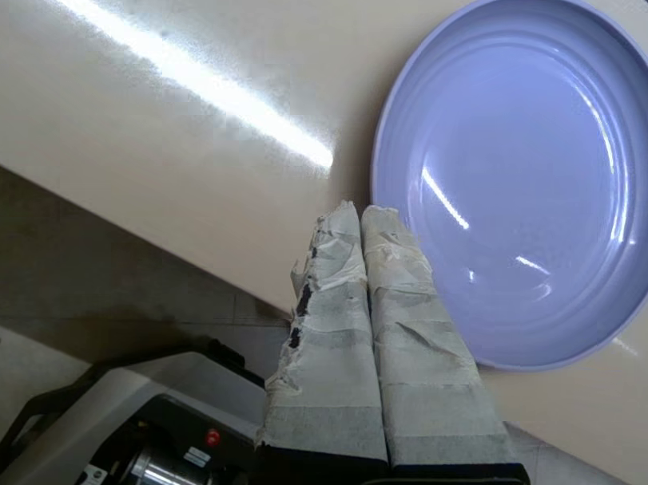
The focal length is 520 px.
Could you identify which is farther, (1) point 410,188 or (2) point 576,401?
(2) point 576,401

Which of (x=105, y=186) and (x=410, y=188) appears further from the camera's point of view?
(x=410, y=188)

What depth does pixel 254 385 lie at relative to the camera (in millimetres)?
912

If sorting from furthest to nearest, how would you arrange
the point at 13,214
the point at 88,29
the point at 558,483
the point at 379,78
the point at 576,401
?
the point at 558,483 > the point at 13,214 > the point at 576,401 > the point at 379,78 > the point at 88,29

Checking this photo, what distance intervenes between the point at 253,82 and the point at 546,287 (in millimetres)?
197

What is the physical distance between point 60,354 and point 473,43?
104.2 centimetres

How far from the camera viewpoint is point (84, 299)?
1059mm

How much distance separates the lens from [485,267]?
289 mm

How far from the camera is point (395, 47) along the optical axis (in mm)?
268

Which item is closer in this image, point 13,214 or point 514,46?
point 514,46

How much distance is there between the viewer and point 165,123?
9.18 inches

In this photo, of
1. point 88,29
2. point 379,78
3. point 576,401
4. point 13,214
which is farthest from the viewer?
point 13,214

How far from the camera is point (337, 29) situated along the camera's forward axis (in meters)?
0.257

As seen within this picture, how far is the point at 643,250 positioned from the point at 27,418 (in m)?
0.906

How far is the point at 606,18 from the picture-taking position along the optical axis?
275 millimetres

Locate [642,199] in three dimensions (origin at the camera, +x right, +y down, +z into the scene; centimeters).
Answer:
(18.5, -2.5, 30.3)

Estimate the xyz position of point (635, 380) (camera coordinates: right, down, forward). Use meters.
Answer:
(0.203, 0.091, 0.338)

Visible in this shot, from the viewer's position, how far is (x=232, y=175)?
0.244 m

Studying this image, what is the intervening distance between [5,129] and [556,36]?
0.899 ft

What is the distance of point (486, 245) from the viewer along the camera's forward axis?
290mm

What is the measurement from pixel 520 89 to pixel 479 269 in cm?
10.2

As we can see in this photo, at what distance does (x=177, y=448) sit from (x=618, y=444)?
2.477 ft

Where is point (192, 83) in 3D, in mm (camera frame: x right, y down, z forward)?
(-59, -72, 236)
